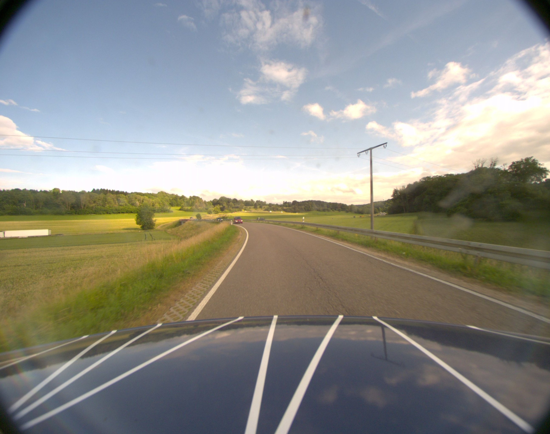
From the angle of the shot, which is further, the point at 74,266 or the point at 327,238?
the point at 74,266

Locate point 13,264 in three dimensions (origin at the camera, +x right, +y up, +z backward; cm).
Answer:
(-3365, -582, -2470)

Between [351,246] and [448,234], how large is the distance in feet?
193

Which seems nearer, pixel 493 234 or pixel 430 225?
pixel 493 234

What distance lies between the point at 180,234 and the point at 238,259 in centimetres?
7233

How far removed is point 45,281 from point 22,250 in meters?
39.4

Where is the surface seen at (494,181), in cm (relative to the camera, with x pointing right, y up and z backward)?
(8714, 1502, -7714)

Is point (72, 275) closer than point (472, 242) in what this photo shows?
Yes

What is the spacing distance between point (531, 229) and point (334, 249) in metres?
75.2

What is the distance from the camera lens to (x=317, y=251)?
8.58 m

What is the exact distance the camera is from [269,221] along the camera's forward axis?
131 ft

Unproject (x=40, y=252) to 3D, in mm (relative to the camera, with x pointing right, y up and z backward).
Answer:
(-46541, -6495, -38173)

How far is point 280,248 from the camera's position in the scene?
9.93m

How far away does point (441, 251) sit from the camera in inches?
203

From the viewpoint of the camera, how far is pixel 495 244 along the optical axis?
35.3 meters

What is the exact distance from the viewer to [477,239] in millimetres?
40874

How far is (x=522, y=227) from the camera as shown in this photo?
5505 centimetres

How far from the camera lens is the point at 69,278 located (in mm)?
17573

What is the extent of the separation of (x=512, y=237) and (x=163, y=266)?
63.9 meters

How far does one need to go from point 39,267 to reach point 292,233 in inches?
1144

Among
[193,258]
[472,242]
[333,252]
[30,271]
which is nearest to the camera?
[333,252]

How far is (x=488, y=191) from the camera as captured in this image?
76.1m

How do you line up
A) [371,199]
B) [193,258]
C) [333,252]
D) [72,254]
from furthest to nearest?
[72,254], [371,199], [193,258], [333,252]
